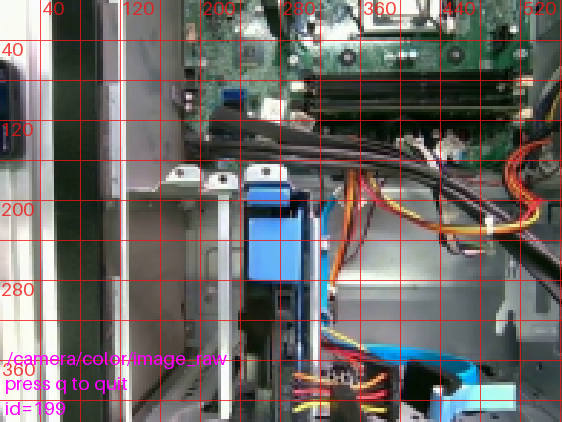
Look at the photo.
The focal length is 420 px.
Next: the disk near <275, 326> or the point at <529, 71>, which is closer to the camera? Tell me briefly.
The disk near <275, 326>, I think.
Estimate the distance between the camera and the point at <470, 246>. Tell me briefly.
About 28.0 cm from the camera.
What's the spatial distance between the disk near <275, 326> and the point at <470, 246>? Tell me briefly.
About 16.5 cm, straight-line.
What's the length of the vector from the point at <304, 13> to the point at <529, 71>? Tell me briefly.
About 15.8 cm, straight-line.
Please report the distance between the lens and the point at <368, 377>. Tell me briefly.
Depth: 18.7 cm.
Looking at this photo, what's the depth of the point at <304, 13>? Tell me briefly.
It's 31.3 cm away.
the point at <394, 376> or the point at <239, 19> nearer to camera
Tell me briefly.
Closer: the point at <394, 376>
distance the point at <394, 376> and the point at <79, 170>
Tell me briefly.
Roughly 15.4 cm.
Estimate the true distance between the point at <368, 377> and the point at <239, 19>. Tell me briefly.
approx 26.1 cm
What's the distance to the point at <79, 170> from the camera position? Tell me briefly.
It's roughly 16.3 cm from the lens.
